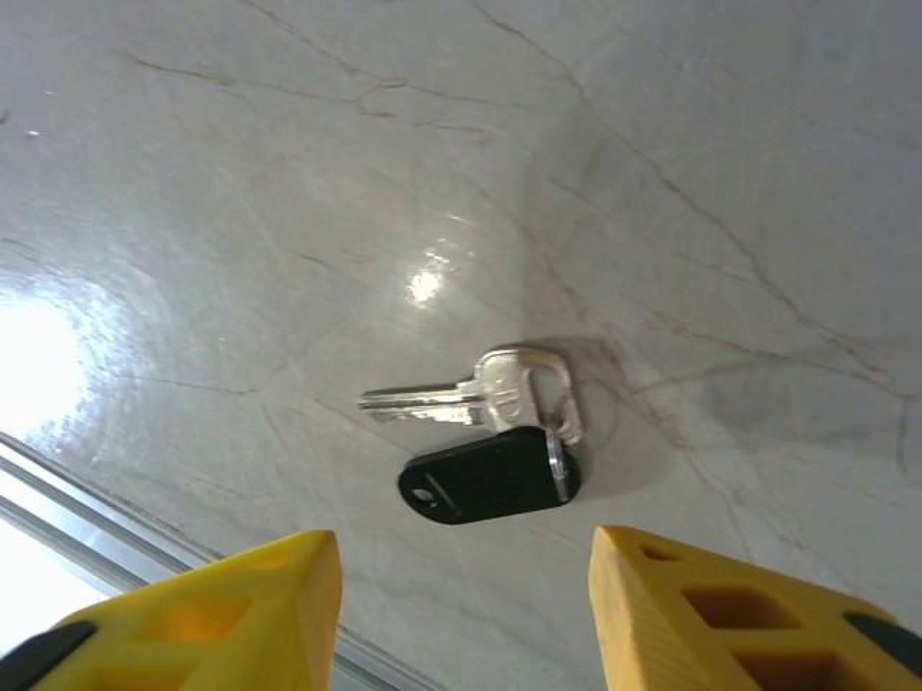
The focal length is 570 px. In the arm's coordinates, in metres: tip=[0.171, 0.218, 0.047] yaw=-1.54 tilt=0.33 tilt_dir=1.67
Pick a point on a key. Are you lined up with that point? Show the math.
Key: at (516, 471)
Spot straight below the gripper: (516, 435)
Gap right in the image ≈ 0.000 m
Gap up in the image ≈ -0.010 m
Image right, in the arm's axes = (cos(yaw), sin(yaw)) = (cos(-1.54), sin(-1.54)) = (0.031, -1.000)
Image up, in the arm's axes = (-sin(yaw), cos(yaw)) = (1.000, 0.031)
Move = gap right × image right + gap up × image up = 0.000 × (0.031, -1.000) + (-0.010) × (1.000, 0.031) = (-0.010, 0.000) m
Target = tip + move = (0.171, 0.218) + (-0.010, 0.000) = (0.161, 0.218) m
Length of the move = √((-0.010)² + 0.000²) = 0.010 m
Lined up (within 0.02 m)? 0.010 < 0.02, so yes
